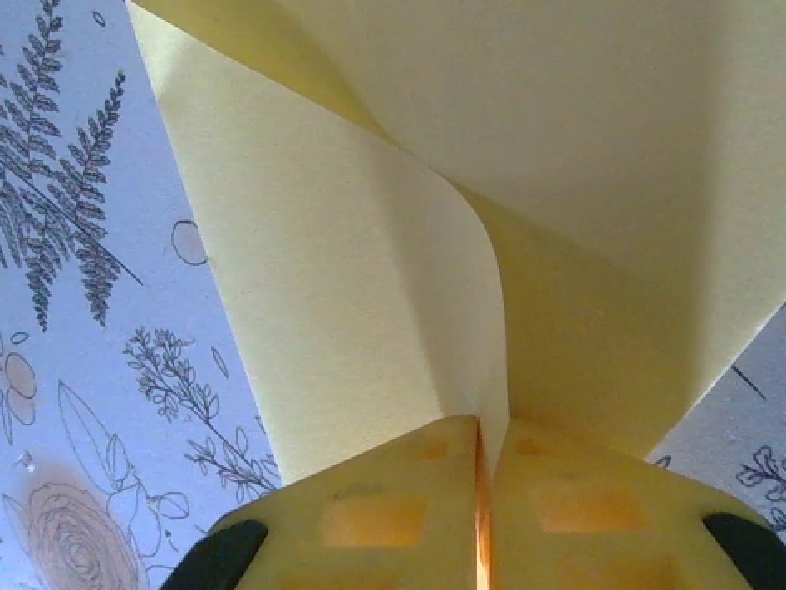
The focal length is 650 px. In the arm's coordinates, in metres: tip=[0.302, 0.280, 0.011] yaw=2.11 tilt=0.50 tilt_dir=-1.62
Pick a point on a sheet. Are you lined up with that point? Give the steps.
Sheet: at (604, 52)
Where the gripper would land: (483, 446)
Gap right in the image ≈ 0.018 m
Gap up in the image ≈ 0.055 m
Image right, in the arm's axes = (cos(yaw), sin(yaw)) = (cos(2.11), sin(2.11)) = (-0.513, 0.858)
Image up, in the arm's axes = (-sin(yaw), cos(yaw)) = (-0.858, -0.513)
Move = gap right × image right + gap up × image up = 0.018 × (-0.513, 0.858) + 0.055 × (-0.858, -0.513) = (-0.056, -0.013) m
New position = tip + move = (0.302, 0.280) + (-0.056, -0.013) = (0.246, 0.267) m
Length of the move = √((-0.056)² + (-0.013)²) = 0.057 m
Lined up (within 0.02 m)? 0.057 ≥ 0.02, so no
